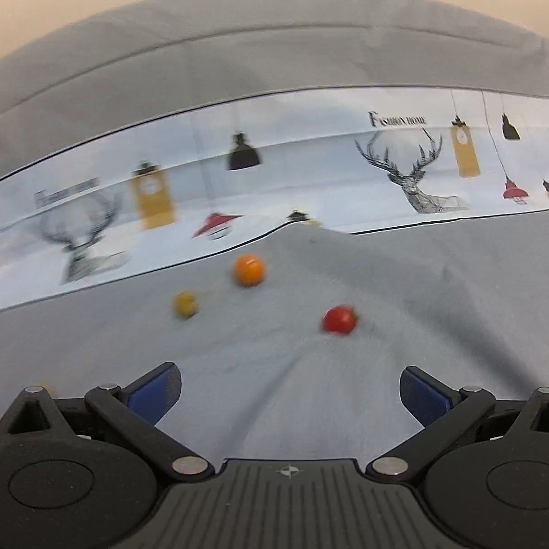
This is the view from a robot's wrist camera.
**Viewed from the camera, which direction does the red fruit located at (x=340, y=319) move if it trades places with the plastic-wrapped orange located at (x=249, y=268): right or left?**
left

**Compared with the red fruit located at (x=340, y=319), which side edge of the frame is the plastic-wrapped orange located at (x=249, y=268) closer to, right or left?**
left

